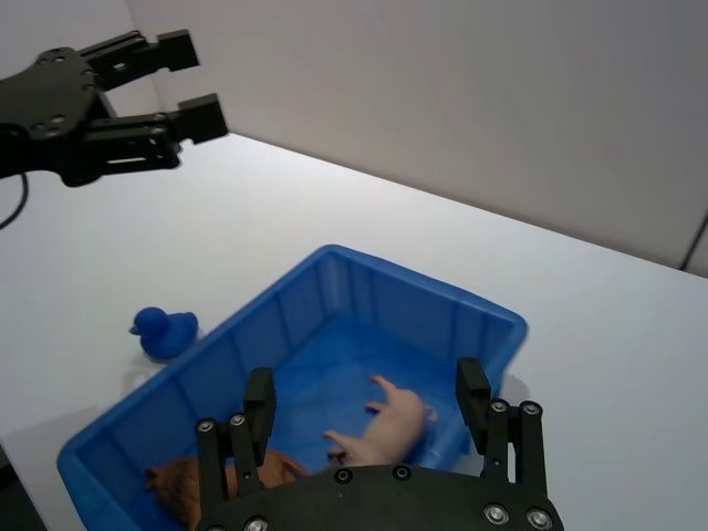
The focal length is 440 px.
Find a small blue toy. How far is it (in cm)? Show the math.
Position in the image: (168, 334)
Edge pixels: (159, 360), (166, 313)
Size in pixels = sqrt((166 - 159)^2 + (360 - 313)^2) = 48 px
Physical size ≈ 4.2 cm
Depth = focal length * physical size / size in pixels = 440 * 4.2 / 48 = 38.5 cm
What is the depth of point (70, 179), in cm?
19.2
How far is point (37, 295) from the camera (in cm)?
47.4
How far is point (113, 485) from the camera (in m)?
0.258
